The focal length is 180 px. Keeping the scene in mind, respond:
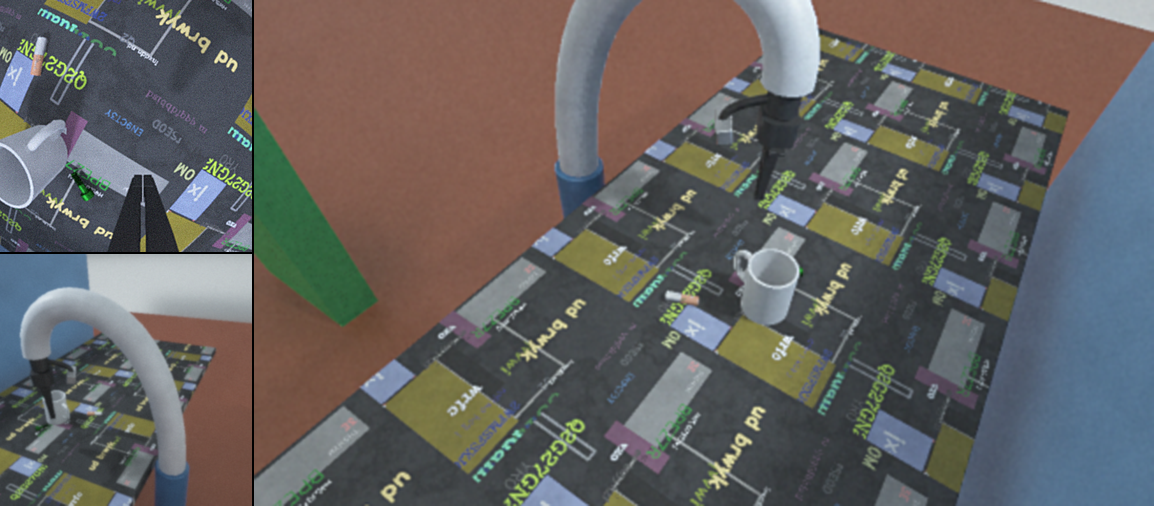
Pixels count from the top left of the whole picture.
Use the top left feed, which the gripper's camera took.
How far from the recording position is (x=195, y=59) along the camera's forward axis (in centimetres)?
20.0

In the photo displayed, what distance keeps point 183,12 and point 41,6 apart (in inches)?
7.72

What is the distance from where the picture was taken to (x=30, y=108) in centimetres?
23.2

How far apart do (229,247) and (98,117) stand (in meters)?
0.330

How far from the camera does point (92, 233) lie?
10.40 inches

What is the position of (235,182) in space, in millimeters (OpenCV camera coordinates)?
(160, 84, 224)

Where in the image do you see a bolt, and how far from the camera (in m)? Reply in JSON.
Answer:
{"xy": [85, 192], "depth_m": 0.232}

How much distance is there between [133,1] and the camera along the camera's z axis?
19.2 cm

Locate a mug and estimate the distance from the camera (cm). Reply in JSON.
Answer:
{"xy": [36, 163], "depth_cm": 16.4}

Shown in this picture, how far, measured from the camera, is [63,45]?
0.211 metres

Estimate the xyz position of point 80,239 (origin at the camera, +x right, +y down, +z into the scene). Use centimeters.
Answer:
(-8.2, 19.6, 27.0)

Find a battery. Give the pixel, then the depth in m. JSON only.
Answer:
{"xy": [38, 56], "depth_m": 0.204}

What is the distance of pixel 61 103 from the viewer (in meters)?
0.226

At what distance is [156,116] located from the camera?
218 millimetres

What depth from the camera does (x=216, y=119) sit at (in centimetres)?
21.1
